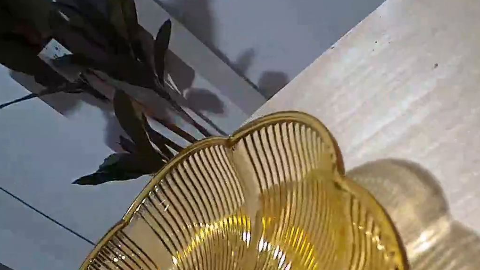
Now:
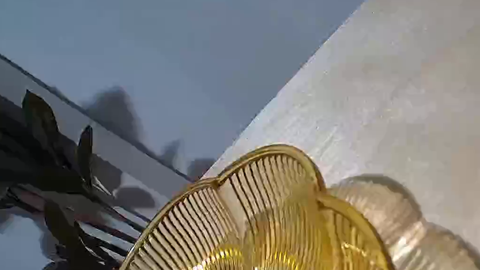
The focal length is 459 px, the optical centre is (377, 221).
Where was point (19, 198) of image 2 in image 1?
[90, 85]
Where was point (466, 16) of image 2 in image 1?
out of view
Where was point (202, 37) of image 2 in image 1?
out of view
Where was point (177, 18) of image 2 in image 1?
out of view
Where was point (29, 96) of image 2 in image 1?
out of view
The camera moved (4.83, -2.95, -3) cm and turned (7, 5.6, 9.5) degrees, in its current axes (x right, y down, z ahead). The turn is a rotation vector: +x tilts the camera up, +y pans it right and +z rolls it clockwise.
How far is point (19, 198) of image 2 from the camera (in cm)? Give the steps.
In image 1: (90, 85)
Lens distortion: too large to triangulate
Estimated depth ≈ 130.0 cm
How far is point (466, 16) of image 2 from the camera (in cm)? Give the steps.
In image 1: out of view, so can't triangulate
Estimated depth ≈ 20.0 cm
